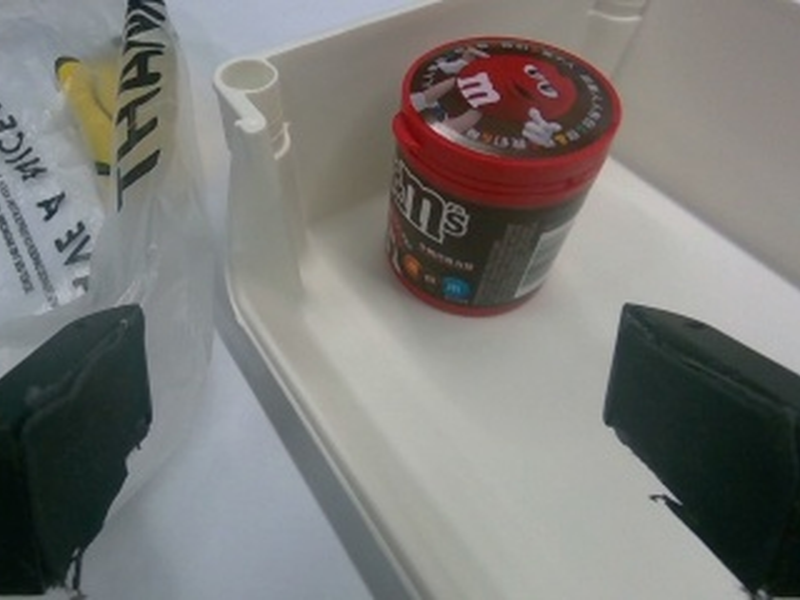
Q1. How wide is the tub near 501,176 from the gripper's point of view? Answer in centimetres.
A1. 6.0

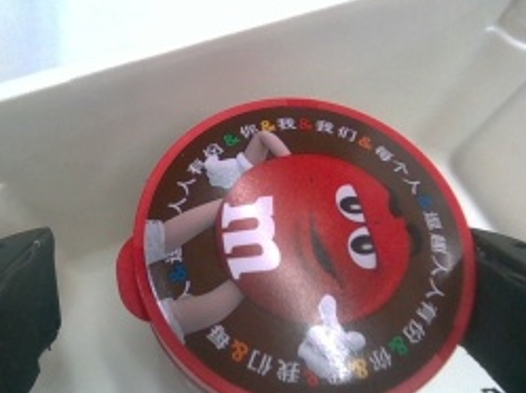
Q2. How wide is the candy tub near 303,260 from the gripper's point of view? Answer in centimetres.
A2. 6.3

